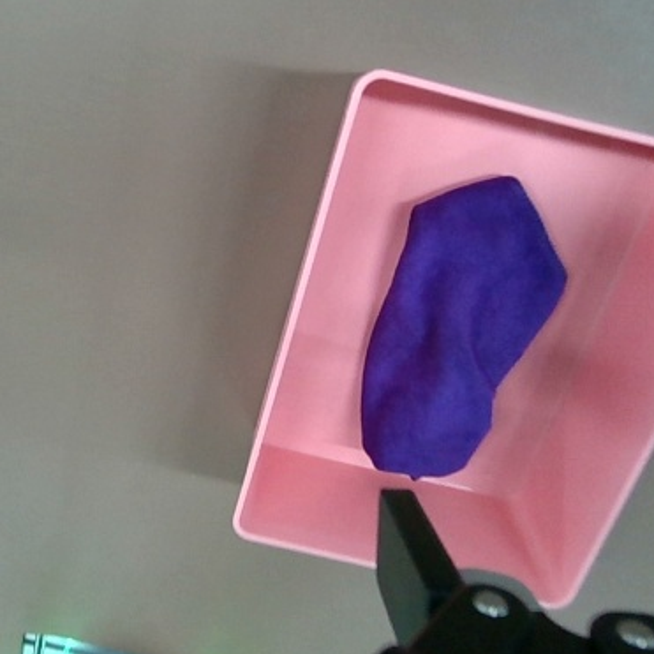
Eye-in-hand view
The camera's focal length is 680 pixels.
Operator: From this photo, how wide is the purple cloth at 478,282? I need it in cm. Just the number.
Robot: 10.9
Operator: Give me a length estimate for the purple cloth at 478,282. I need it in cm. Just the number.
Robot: 23.0
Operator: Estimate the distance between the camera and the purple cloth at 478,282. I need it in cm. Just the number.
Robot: 47.1
